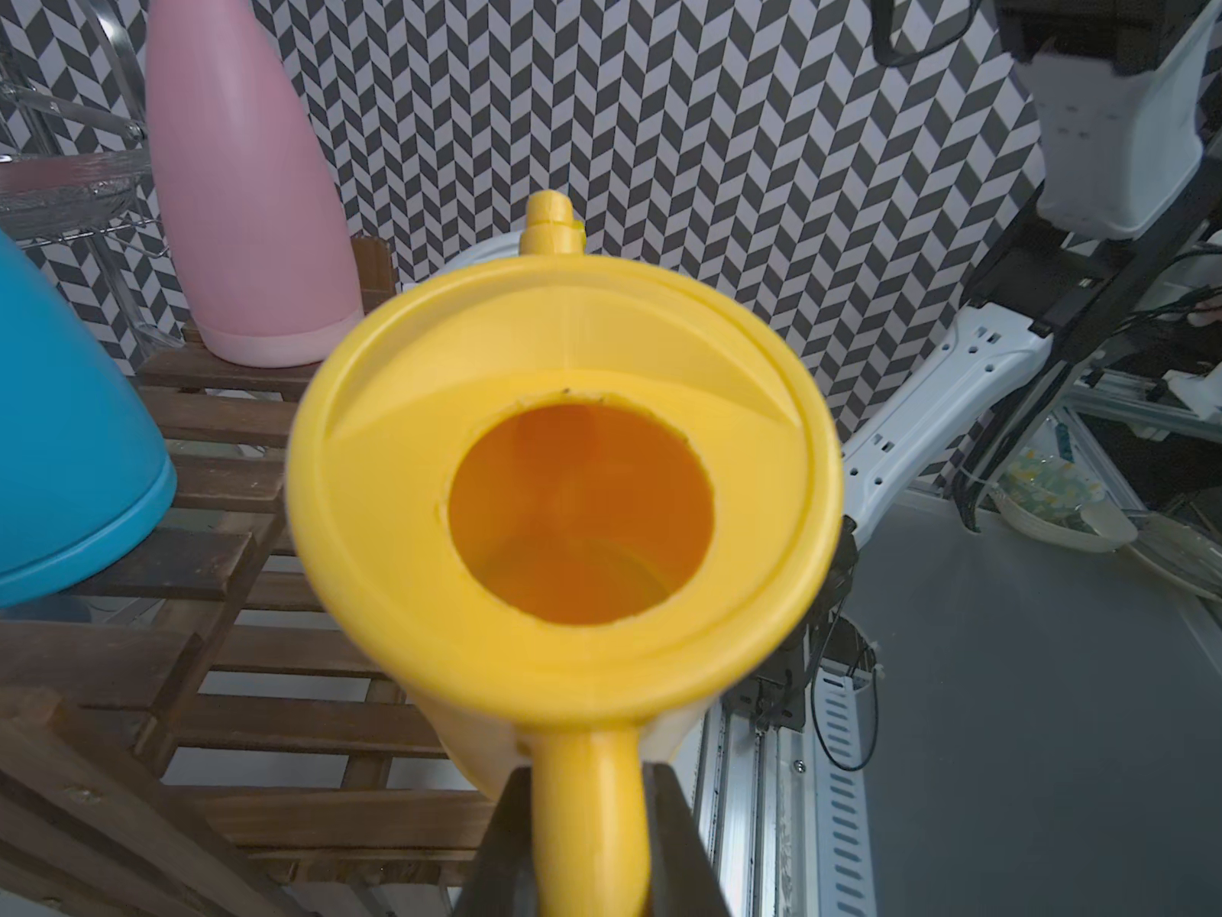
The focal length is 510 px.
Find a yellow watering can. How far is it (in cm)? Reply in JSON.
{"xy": [559, 415], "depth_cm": 8.9}
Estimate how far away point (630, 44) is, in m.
0.52
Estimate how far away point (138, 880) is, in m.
0.19
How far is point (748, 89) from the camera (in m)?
0.51
